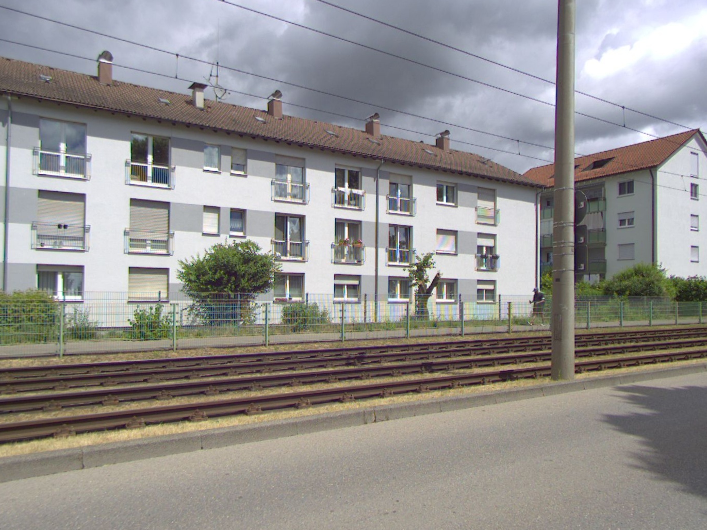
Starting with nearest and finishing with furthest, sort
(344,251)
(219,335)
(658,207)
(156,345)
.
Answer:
(156,345)
(219,335)
(344,251)
(658,207)

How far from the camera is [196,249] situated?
2198cm

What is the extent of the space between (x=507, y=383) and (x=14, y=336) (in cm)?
1156

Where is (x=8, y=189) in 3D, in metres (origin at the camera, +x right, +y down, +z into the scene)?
(-12.94, -2.72, 17.95)

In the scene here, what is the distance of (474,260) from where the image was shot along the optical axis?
3195 cm

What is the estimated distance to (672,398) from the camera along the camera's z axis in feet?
24.1

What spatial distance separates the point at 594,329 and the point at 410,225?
11736 millimetres

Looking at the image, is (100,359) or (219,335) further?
(219,335)

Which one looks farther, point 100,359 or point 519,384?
point 100,359

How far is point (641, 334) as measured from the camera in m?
18.9

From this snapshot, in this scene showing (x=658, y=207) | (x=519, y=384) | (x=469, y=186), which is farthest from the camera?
(x=658, y=207)

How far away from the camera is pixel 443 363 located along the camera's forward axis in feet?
35.3

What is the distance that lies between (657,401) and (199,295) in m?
14.9

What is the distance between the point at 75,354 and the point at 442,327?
11901 millimetres

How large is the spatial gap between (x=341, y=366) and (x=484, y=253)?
2496 cm

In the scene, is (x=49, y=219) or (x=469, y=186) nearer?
(x=49, y=219)

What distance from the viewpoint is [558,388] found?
7.71 meters

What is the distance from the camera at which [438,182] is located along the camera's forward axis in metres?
32.4

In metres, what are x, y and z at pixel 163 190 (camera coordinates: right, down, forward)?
(-8.18, -3.09, 21.23)

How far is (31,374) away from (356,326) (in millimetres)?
11263

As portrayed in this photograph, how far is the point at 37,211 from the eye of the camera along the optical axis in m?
18.6

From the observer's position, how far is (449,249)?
3083 cm

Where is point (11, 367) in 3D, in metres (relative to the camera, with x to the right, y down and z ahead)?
(-6.30, 1.81, 8.73)
